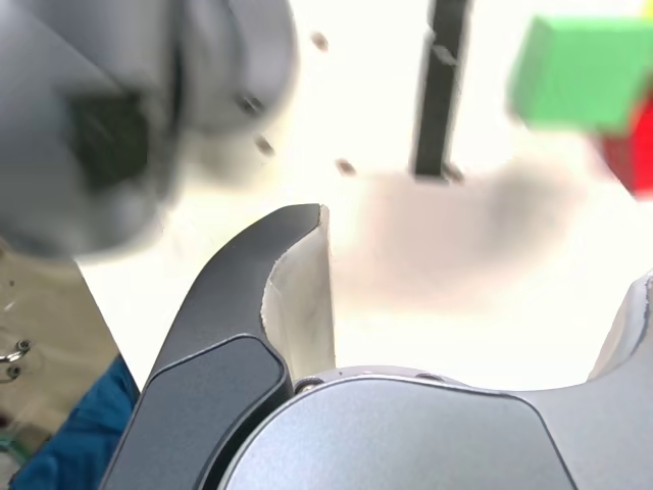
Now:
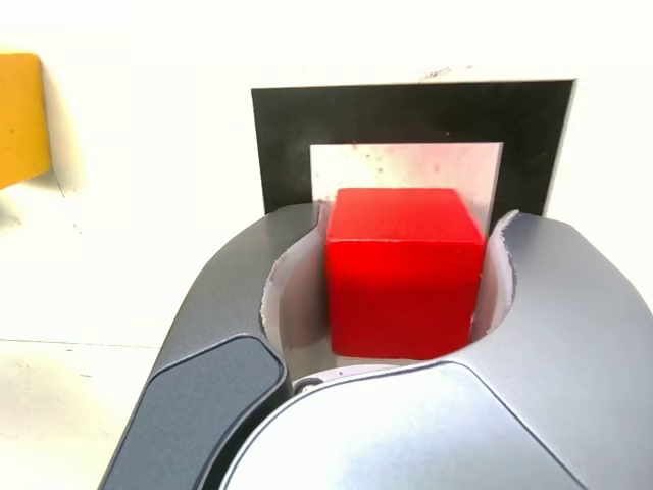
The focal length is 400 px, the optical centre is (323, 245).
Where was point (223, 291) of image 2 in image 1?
moved
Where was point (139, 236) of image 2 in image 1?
out of view
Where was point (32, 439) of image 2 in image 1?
[452, 279]
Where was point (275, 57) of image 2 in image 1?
out of view
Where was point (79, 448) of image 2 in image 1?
[491, 290]
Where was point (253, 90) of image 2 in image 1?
out of view
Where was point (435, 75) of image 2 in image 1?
out of view
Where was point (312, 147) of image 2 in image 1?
out of view
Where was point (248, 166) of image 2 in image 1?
out of view
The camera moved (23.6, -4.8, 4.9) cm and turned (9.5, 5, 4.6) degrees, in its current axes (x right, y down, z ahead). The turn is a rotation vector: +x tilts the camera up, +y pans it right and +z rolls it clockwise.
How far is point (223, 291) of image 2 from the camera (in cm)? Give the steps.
In image 1: it moved, so can't triangulate
Depth by eye: about 8.7 cm
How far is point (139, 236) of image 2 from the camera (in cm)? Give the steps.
In image 1: out of view, so can't triangulate
Depth by eye: about 15.6 cm
